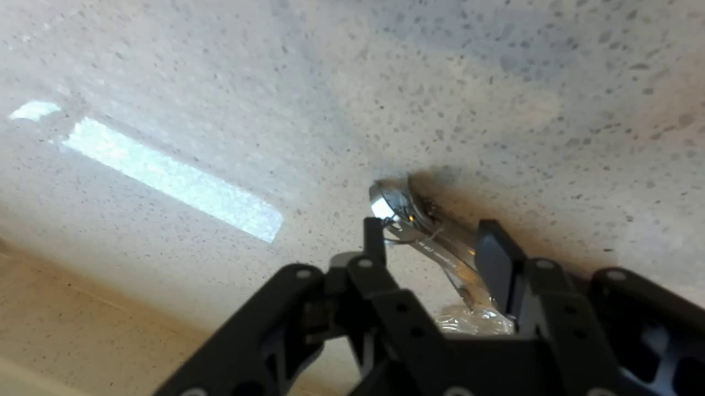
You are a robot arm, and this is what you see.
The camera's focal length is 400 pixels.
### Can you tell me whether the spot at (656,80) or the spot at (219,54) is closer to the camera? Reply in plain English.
Comparing how far the spot at (656,80) and the spot at (219,54) are from the camera, the nearer is the spot at (656,80).

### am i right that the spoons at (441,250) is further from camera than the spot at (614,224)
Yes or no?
yes

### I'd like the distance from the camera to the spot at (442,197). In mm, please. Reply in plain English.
From the lens, the spot at (442,197) is about 201 millimetres away.

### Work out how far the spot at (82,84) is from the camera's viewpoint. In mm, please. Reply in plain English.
The estimated depth of the spot at (82,84) from the camera is 224 millimetres.

